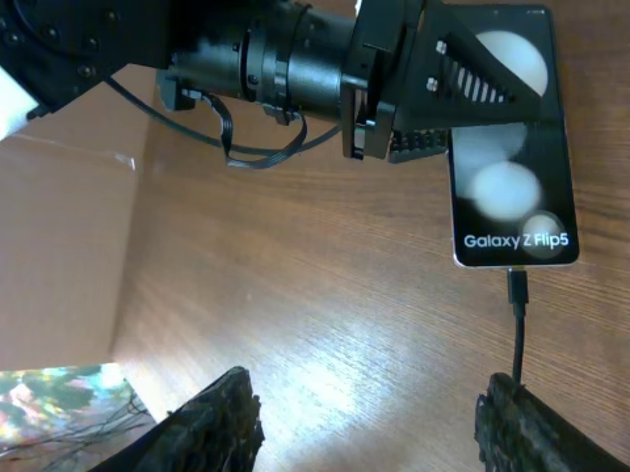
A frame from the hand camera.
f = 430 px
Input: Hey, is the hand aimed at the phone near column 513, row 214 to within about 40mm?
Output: nope
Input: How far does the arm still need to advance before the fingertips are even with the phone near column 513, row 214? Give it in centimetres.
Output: About 13.9cm.
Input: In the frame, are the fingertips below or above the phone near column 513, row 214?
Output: Below.
